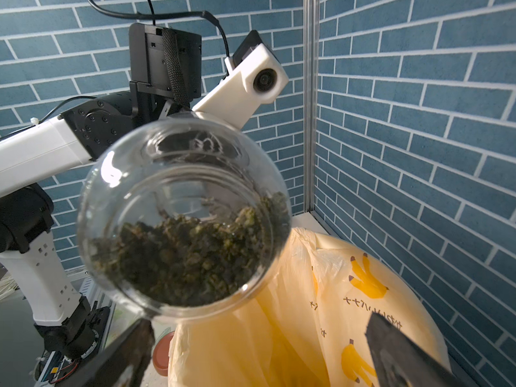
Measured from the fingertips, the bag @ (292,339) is 32.2 cm away.
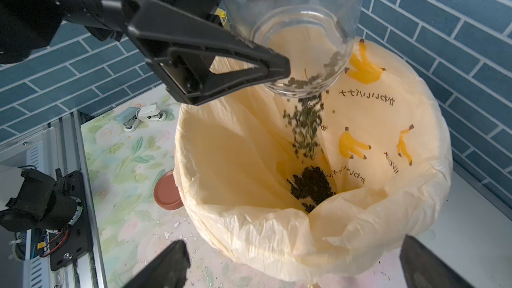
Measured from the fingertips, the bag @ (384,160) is 28.0 cm away.
